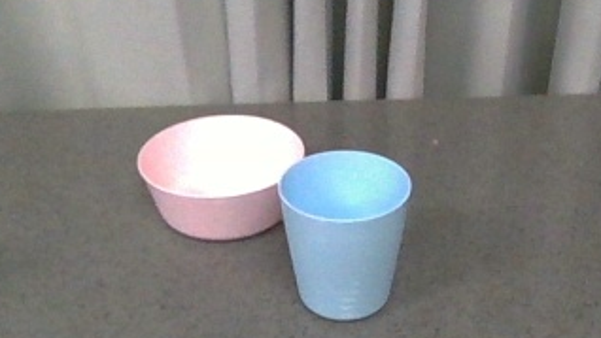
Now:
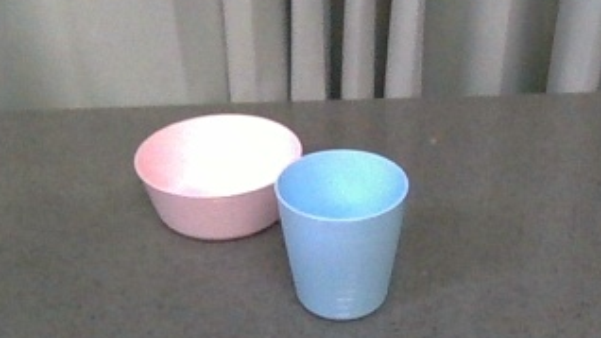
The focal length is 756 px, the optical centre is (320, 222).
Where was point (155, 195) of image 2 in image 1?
[158, 195]
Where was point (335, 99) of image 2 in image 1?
[337, 100]
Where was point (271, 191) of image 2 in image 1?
[274, 192]
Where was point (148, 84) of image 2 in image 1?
[150, 84]
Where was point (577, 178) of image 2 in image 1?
[578, 180]
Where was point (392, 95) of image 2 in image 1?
[393, 96]
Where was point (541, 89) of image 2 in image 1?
[542, 91]
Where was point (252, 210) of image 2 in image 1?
[255, 210]
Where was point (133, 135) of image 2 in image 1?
[136, 135]
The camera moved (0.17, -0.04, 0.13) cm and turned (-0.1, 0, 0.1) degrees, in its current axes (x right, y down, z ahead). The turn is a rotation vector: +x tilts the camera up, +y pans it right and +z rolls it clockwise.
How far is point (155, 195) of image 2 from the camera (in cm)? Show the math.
Match in image 1: (158, 195)
Lens distortion: small
Corrected for the turn = (158, 195) rotated by (0.1, 0, -0.1) degrees = (158, 194)
Parallax in x = 158 - 155 = 3 px, too small to triangulate
Estimated depth ~ 52.1 cm
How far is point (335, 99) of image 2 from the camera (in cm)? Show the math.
Match in image 1: (337, 100)
Lens distortion: small
Corrected for the turn = (337, 100) rotated by (0.1, 0, -0.1) degrees = (337, 99)
Parallax in x = 337 - 335 = 2 px, too small to triangulate
Estimated depth ~ 72.9 cm
